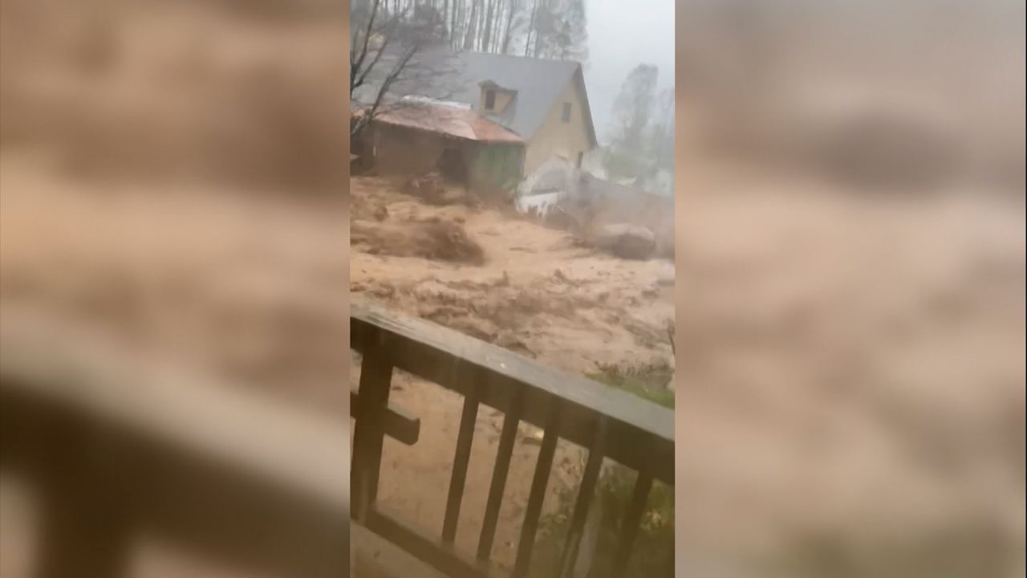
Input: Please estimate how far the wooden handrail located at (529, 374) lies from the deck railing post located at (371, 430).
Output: 0.75 meters.
